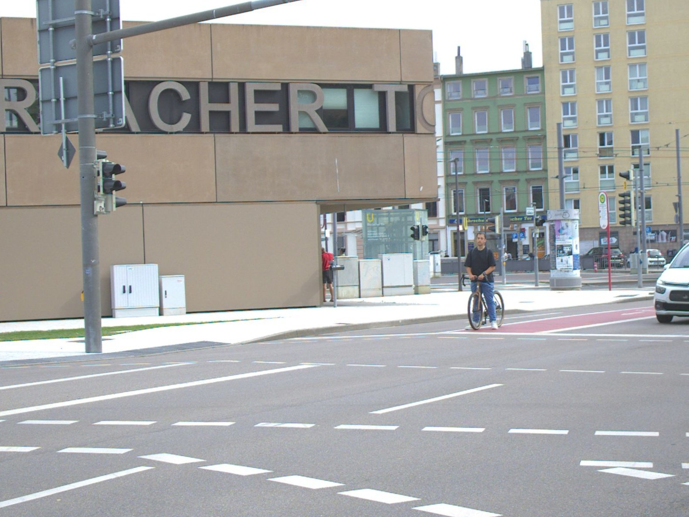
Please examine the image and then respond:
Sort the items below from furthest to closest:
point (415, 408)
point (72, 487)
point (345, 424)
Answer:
point (415, 408), point (345, 424), point (72, 487)

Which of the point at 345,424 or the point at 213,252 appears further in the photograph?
the point at 213,252

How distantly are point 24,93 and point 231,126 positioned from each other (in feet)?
19.9

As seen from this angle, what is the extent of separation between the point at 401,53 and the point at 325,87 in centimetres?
247

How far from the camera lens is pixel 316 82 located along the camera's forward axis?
39.8 meters

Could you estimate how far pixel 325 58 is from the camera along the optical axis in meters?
39.9

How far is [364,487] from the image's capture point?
30.6 ft

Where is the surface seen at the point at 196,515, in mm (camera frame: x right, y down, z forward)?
(-839, 1451, 8435)

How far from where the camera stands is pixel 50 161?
37014 millimetres

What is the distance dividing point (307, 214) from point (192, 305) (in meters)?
4.12

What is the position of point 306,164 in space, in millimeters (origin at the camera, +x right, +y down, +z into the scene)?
(-1007, -2482, 39594)

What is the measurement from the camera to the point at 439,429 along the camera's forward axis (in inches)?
482

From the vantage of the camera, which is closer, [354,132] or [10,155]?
[10,155]

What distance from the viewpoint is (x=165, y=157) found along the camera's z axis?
38146 millimetres

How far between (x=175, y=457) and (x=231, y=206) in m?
28.3

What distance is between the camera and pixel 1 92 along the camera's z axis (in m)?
36.8

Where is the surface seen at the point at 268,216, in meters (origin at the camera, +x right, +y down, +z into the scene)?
(-2.01, -1.11, 39.17)

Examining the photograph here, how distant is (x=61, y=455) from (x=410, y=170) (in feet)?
99.6

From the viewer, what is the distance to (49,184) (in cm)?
3698

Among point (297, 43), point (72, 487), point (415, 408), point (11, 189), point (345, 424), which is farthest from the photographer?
point (297, 43)

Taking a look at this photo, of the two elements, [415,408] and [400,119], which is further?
[400,119]

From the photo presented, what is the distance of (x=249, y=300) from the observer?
128 feet

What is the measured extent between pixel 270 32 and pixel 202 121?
302 cm
